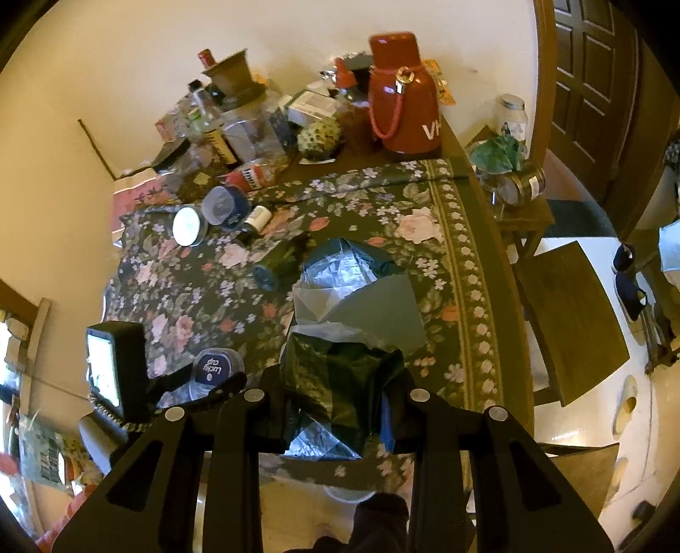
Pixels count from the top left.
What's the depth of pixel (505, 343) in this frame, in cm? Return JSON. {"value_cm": 20.0}
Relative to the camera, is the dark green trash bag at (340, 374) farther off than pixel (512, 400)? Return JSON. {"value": false}
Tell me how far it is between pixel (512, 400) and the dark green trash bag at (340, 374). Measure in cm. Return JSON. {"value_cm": 19.4}
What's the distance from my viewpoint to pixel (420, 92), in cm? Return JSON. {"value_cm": 25.7}
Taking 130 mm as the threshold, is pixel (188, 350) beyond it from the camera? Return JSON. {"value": true}
